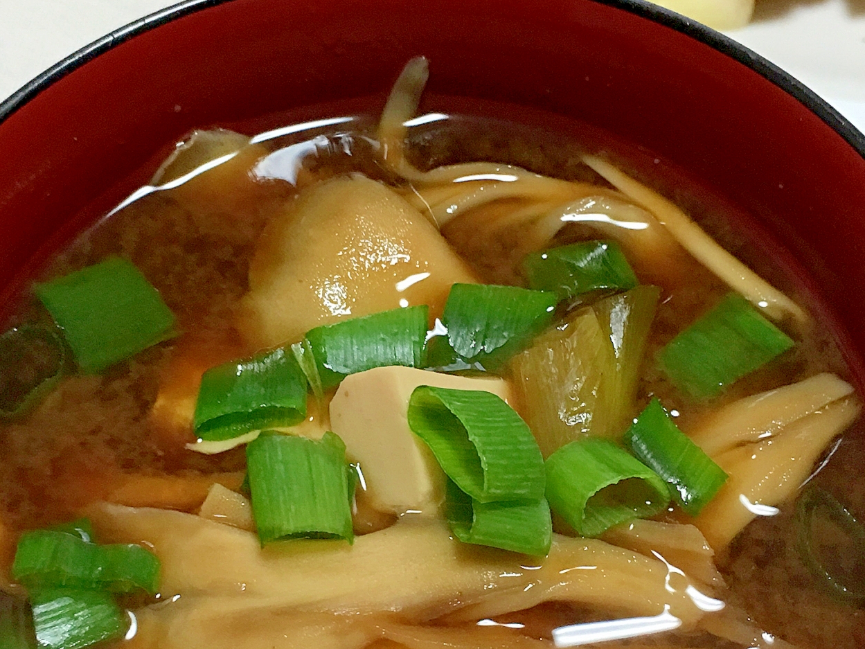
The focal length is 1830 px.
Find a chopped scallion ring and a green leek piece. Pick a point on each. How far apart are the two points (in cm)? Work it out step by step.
Chopped scallion ring: pixel (82, 563), depth ≈ 17.7 cm
Green leek piece: pixel (585, 369), depth ≈ 18.2 cm
Offset in the image plane ≈ 5.3 cm
Depth offset = 18.2 - 17.7 = 0.5 cm
Total distance = √(offset in the image plane² + depth offset²) = √(5.3² + 0.5²) = 5.3 cm
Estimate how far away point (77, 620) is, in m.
0.176
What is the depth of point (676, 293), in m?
0.192
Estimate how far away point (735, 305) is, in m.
0.188
